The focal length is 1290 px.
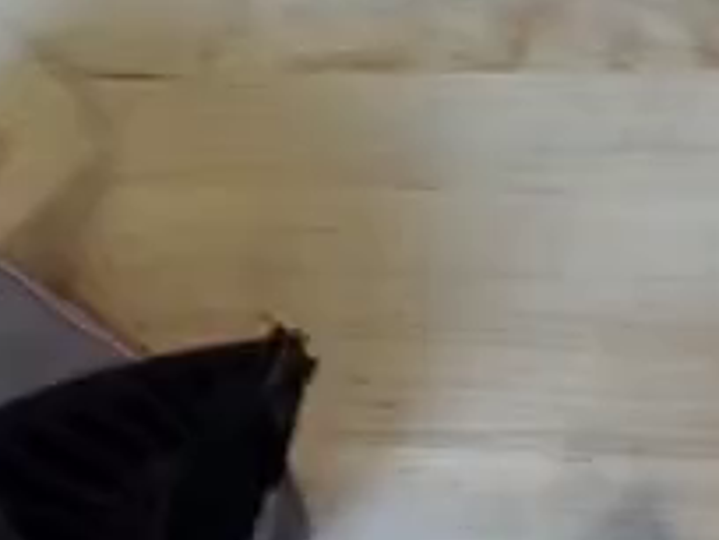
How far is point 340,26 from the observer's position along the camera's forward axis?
19.30 inches

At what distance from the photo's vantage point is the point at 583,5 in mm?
464

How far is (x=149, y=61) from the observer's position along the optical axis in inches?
20.04

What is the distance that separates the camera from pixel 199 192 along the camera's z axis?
1.592 feet

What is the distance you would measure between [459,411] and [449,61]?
0.426ft

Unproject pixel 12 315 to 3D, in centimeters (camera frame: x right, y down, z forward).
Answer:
(-10.7, 1.4, 43.2)

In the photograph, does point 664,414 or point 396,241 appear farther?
point 396,241

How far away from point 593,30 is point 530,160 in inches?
2.17

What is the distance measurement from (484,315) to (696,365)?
74mm

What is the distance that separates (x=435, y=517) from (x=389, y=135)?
0.138 meters

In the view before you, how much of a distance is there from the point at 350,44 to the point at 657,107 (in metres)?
0.118

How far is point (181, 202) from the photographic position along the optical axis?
0.486m

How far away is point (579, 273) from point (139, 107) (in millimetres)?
182

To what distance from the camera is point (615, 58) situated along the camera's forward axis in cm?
45.4

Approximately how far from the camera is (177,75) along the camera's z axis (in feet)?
1.653

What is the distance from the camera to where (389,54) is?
1.577 feet

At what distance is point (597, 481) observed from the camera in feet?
1.350

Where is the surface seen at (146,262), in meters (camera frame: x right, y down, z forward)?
(-0.074, -0.003, 0.483)

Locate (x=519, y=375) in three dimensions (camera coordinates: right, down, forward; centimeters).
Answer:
(5.4, 3.5, 42.9)
